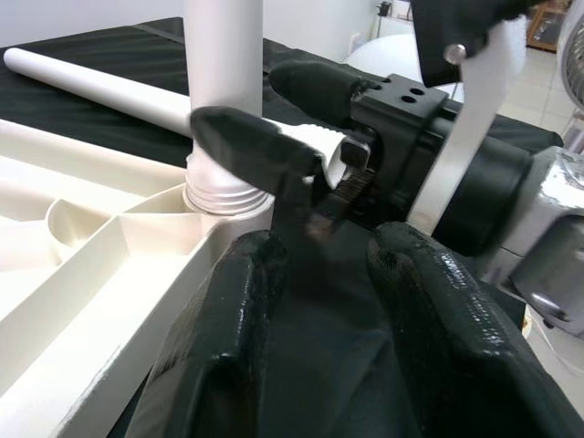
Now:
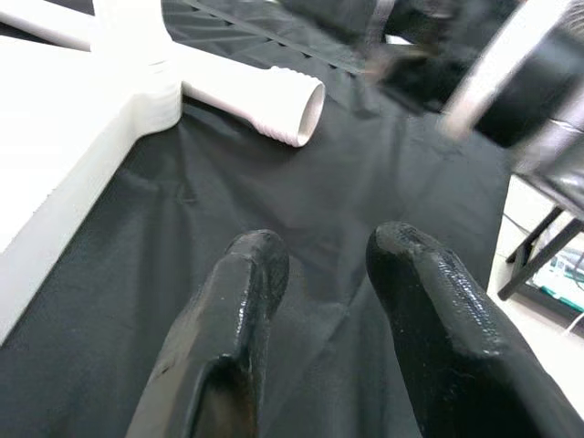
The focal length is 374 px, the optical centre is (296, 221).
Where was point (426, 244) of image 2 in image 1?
on the gripper
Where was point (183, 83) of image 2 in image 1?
hidden
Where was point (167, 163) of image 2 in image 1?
hidden
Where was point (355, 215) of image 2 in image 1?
hidden
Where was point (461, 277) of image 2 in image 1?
on the gripper
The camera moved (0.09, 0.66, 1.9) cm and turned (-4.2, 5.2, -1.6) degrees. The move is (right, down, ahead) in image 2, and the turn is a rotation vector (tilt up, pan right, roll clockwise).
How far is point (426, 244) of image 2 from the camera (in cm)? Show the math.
In image 1: it moves with the camera, so can't triangulate
Estimated depth ≈ 7.9 cm
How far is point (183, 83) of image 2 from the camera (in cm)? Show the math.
In image 1: hidden, so can't triangulate
Estimated depth ≈ 26.7 cm
